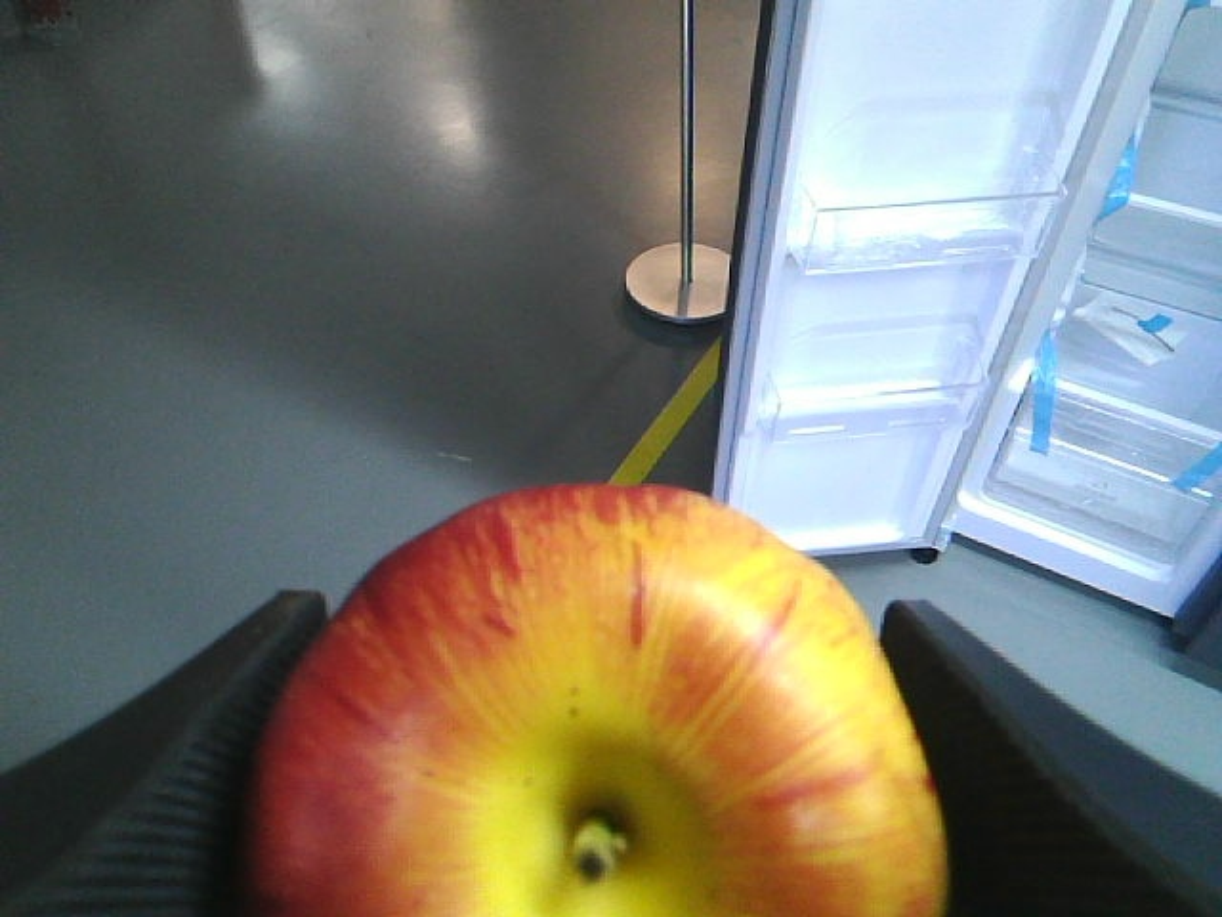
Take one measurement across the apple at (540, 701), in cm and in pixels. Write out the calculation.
Actual span ≈ 6.1 cm
Edges: (279, 701), (900, 701)
Span in pixels = 900 − 279 = 621 px
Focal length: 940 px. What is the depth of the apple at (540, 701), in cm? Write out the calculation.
Depth = focal length × actual span / span in pixels = 940 × 6.1 / 621 = 9.2 cm
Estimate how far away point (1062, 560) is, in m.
1.516
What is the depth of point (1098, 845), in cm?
7.1
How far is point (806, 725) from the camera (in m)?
0.088
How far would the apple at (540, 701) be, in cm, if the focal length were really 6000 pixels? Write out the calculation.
Depth = focal length × actual span / span in pixels = 6000 × 6.1 / 621 = 58.9 cm
